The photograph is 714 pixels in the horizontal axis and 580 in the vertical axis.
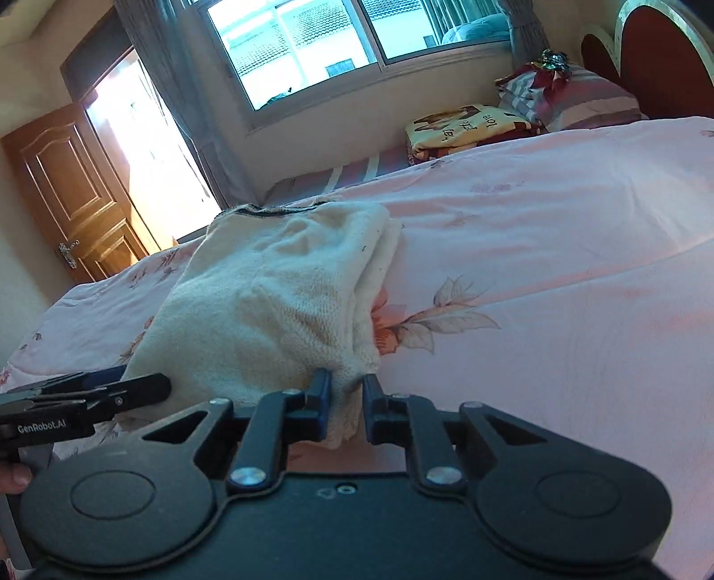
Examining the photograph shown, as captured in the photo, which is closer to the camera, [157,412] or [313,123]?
[157,412]

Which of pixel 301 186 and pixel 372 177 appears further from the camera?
pixel 301 186

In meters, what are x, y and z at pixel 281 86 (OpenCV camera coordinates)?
(-0.408, -1.302, 1.657)

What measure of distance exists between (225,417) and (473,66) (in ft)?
6.230

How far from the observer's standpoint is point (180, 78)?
53.42 inches

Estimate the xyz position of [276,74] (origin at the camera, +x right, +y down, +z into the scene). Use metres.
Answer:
(-0.434, -1.368, 1.603)

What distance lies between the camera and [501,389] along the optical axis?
14.2cm

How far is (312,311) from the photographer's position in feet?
0.509

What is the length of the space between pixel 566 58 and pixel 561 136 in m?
1.282

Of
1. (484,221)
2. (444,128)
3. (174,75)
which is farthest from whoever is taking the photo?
(174,75)

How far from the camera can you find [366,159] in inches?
64.24

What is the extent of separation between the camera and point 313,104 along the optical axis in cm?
157.3

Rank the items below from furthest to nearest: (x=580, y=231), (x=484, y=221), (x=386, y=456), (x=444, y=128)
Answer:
(x=444, y=128) → (x=484, y=221) → (x=580, y=231) → (x=386, y=456)

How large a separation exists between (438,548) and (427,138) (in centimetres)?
132.0

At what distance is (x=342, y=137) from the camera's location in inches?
65.43

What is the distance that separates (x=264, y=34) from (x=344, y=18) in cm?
47.5

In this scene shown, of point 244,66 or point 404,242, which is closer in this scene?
point 404,242

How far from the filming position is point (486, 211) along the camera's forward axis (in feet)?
0.861

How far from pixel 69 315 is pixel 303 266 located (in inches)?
28.96

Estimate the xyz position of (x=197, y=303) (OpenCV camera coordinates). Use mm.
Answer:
(-89, -1, 180)

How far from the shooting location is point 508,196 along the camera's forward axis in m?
0.267

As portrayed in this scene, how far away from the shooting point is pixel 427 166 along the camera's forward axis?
0.385 m

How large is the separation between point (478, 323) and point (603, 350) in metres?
0.073
